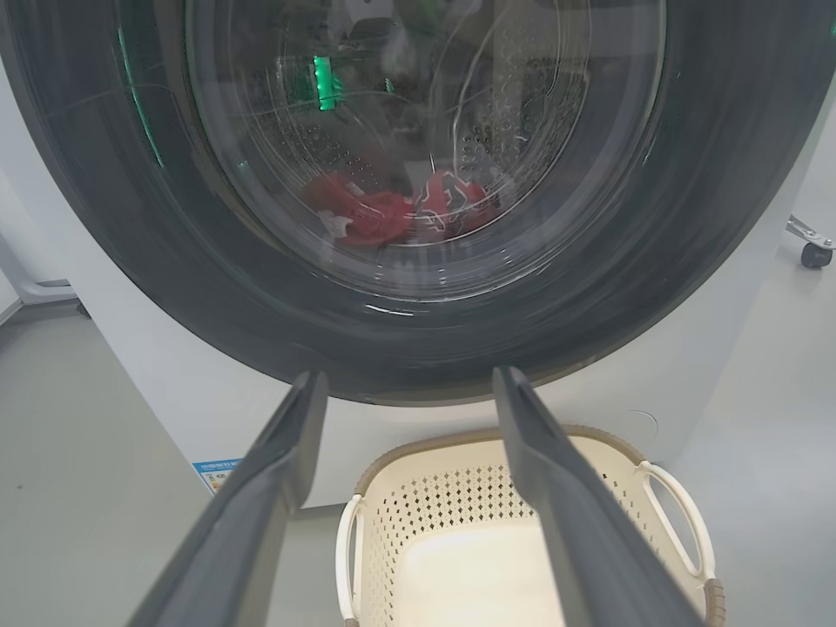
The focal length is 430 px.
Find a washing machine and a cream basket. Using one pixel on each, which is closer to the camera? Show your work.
Washing machine: pixel (397, 194), depth ≈ 37.5 cm
Cream basket: pixel (443, 562), depth ≈ 45.5 cm
Depths: 37.5 < 45.5
Closer to the camera: washing machine
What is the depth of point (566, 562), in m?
0.061
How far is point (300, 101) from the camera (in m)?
0.305
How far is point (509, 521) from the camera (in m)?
0.465
